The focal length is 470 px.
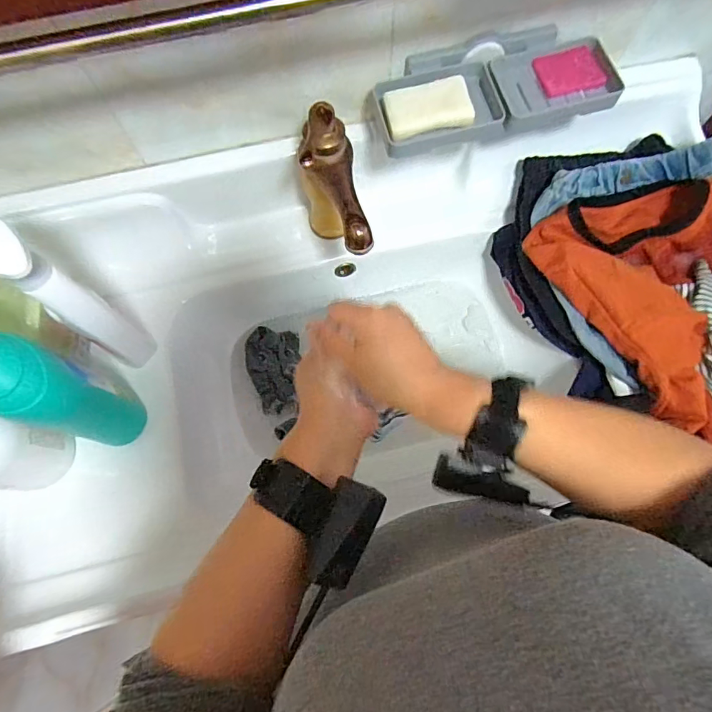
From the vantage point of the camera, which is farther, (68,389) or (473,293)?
(473,293)

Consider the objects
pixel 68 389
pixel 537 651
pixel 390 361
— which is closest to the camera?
pixel 537 651

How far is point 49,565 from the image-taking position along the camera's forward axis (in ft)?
1.811

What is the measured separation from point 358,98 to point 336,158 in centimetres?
9.3

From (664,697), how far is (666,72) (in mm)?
745

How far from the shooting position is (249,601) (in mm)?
288

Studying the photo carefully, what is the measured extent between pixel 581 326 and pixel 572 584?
0.391 meters

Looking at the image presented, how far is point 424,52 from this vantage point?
20.20 inches

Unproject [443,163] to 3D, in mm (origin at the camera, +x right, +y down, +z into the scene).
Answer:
(122, -267, 650)

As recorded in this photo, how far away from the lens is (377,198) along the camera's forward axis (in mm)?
670

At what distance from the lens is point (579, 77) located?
52.5cm

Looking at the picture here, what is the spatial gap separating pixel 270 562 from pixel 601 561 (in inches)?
7.70

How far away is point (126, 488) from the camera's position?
2.035ft

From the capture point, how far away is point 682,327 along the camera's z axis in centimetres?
50.3

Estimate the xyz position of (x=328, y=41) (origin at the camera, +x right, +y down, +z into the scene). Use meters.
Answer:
(-0.029, -0.330, 0.491)

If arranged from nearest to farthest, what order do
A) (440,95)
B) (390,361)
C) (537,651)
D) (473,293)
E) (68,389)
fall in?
(537,651) → (390,361) → (68,389) → (440,95) → (473,293)

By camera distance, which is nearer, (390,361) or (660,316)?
(390,361)

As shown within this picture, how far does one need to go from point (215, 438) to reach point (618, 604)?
1.540 ft

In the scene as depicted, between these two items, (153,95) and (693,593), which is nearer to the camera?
(693,593)

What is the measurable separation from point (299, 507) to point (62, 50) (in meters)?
0.458

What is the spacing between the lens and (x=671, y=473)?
29.0 cm

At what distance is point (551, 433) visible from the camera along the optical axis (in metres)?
0.331

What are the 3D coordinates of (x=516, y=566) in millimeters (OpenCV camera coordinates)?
(80, 104, 232)
